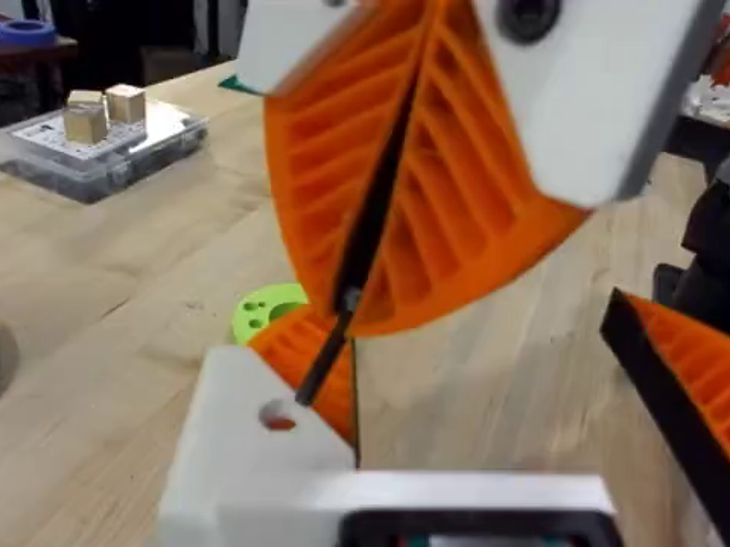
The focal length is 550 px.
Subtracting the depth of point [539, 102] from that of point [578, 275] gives 43.6 centimetres.
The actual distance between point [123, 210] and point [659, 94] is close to 51.0 centimetres.
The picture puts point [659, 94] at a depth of 9.7 centimetres.
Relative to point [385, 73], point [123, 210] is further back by 38.8 centimetres.
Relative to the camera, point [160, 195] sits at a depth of 55.3 centimetres.
